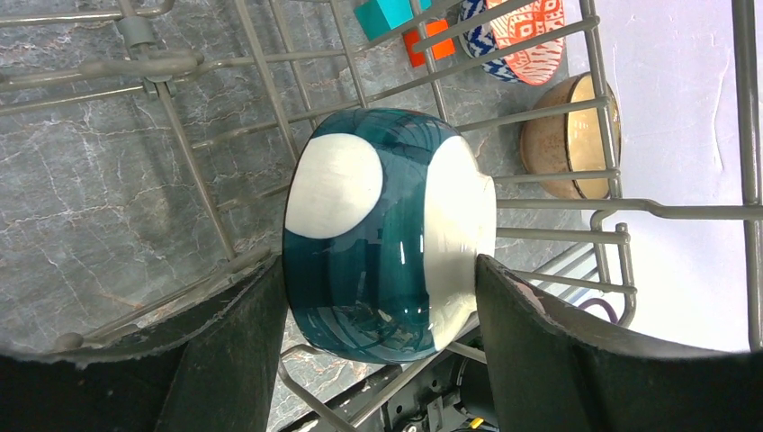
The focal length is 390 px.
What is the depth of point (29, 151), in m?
0.166
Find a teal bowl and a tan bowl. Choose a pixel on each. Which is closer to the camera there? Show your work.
Teal bowl: pixel (390, 218), depth ≈ 11.9 cm
Tan bowl: pixel (560, 141), depth ≈ 34.4 cm
Compare the depths: 11.9 < 34.4
Answer: teal bowl
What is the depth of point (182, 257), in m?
0.205
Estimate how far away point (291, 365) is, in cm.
24.9
